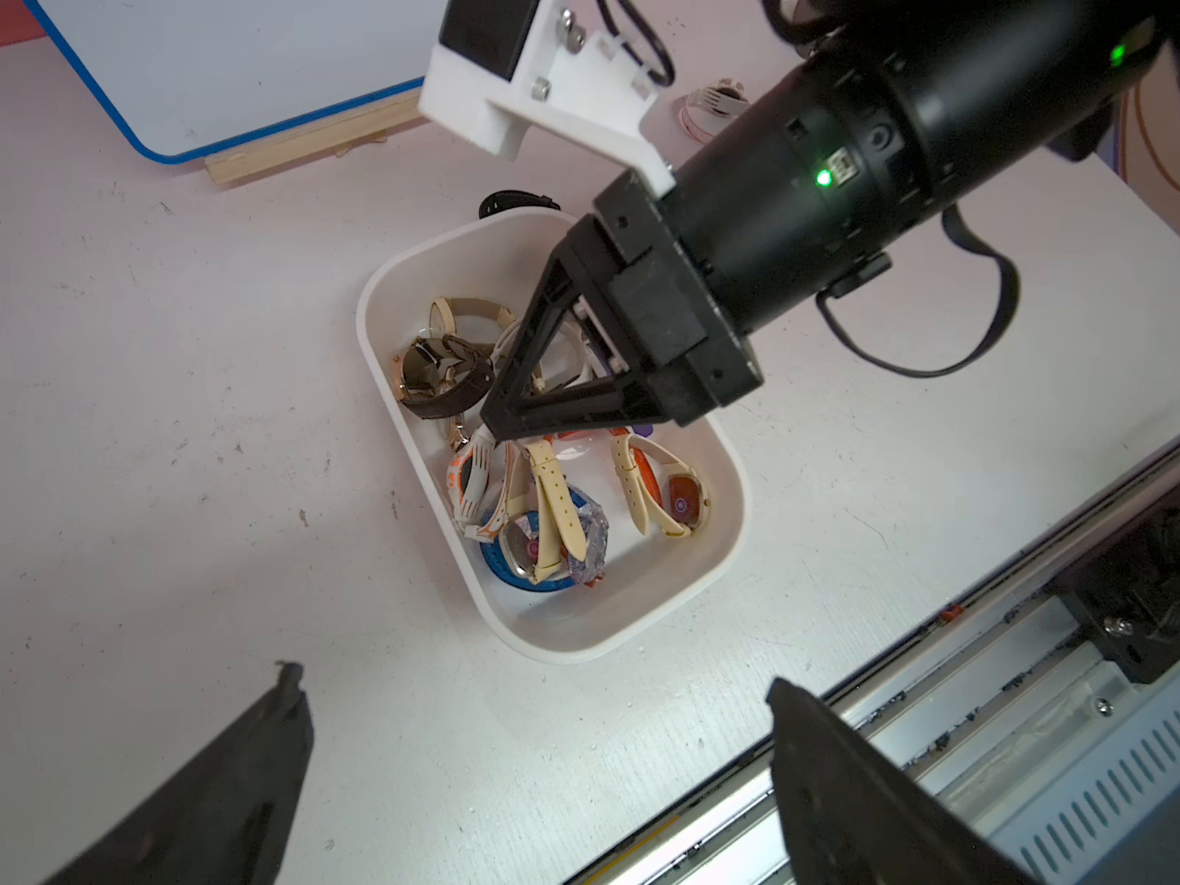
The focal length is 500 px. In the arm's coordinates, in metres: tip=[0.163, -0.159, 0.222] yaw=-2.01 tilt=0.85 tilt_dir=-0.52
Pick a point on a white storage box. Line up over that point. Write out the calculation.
White storage box: pixel (483, 259)
Going straight down, the gripper lands at: (500, 670)
Offset right in the picture ≈ -0.017 m
Offset up in the picture ≈ 0.239 m
Picture right, in the arm's axes = (cos(yaw), sin(yaw)) = (cos(-2.01), sin(-2.01)) = (-0.425, -0.905)
Picture up, in the arm's axes = (-sin(yaw), cos(yaw)) = (0.905, -0.425)
Move = offset right * picture right + offset up * picture up = -0.017 * (-0.425, -0.905) + 0.239 * (0.905, -0.425) = (0.224, -0.086) m
New position = tip + move = (0.163, -0.159) + (0.224, -0.086) = (0.387, -0.245) m
Length of the move = sqrt(0.224^2 + (-0.086)^2) = 0.240 m
Lined up before moving (within 0.02 m)? 0.240 >= 0.02, so no
